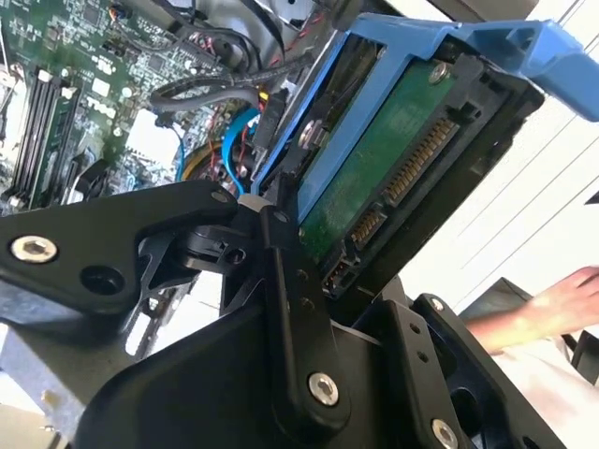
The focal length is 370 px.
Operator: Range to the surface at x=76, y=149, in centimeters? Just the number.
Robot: 36.3
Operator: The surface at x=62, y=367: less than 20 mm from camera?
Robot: No
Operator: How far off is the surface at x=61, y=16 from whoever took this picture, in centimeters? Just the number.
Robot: 30.5
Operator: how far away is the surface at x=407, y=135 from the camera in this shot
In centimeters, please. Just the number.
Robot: 9.7
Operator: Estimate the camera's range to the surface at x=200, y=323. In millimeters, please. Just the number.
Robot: 289
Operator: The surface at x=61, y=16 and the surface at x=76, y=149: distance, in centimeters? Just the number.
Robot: 11.7
